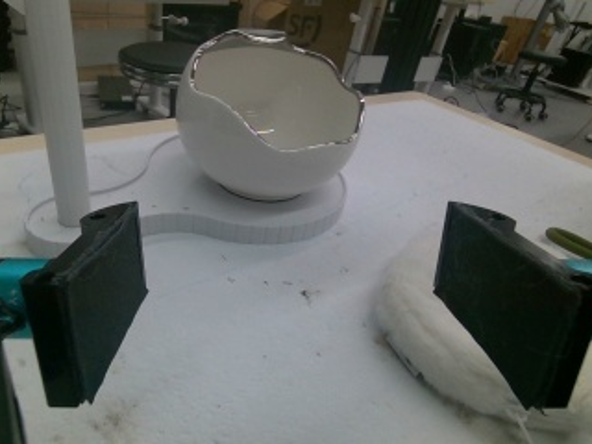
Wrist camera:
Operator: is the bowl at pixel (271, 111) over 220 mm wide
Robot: No
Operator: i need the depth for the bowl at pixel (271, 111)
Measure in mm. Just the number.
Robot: 337
